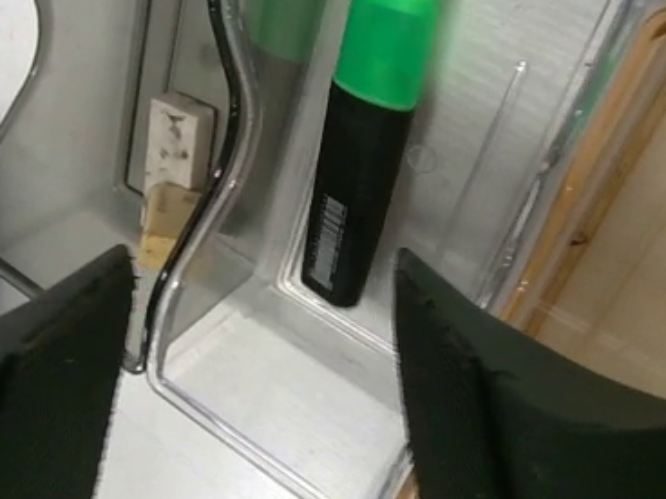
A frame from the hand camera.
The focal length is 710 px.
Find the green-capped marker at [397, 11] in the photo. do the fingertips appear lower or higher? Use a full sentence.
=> In the photo, the fingertips appear lower than the green-capped marker at [397, 11].
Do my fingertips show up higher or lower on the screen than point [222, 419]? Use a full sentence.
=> In the image, the fingertips appear higher than point [222, 419].
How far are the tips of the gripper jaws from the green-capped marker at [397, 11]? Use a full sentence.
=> The green-capped marker at [397, 11] is located 3.0 in from the end effector's fingertips.
